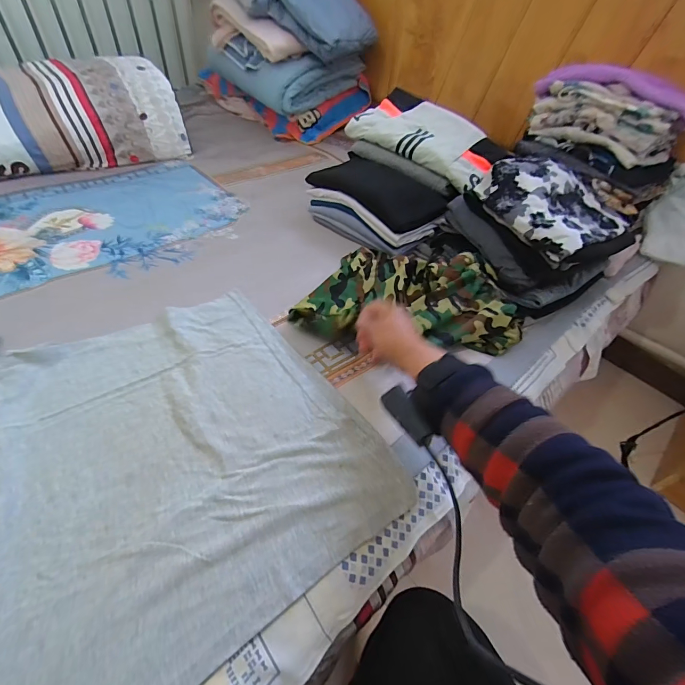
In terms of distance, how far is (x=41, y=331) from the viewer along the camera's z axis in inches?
22.44

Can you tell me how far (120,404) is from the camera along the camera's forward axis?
48.6cm

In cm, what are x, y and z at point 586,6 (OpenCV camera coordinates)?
(57.4, -79.2, 85.0)

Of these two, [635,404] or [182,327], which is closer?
[182,327]

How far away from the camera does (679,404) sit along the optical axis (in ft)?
3.496

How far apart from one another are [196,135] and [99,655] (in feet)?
4.301

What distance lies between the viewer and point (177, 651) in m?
0.328

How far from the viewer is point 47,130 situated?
89.4 cm

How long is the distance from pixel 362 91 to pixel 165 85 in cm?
66.3

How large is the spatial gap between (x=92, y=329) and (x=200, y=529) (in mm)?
404

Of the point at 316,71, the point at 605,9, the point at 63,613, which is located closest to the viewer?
the point at 63,613

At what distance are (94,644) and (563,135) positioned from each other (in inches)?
43.92

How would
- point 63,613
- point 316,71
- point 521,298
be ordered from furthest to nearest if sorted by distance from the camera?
point 316,71
point 521,298
point 63,613

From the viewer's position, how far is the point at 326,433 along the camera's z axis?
1.542 feet

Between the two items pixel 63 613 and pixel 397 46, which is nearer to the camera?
pixel 63 613

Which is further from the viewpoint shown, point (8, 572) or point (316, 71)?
point (316, 71)

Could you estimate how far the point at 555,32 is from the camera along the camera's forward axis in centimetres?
91.1

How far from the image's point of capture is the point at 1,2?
1.189 meters

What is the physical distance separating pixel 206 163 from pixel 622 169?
1.034 m

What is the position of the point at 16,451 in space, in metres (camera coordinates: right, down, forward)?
(-0.387, 0.129, 0.428)

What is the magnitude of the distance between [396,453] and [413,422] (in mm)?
92

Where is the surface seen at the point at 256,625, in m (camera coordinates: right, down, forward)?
(-0.083, 0.274, 0.349)

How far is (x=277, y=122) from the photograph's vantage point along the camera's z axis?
1.263 m
